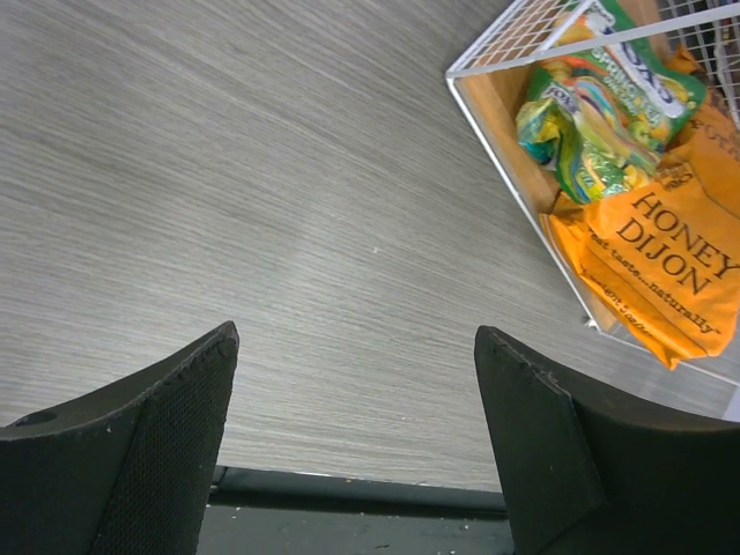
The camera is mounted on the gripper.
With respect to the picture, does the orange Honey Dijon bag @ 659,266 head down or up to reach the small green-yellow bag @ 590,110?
up
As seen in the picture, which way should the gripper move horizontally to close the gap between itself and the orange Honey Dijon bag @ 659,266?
right
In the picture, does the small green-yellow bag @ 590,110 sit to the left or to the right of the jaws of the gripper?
right
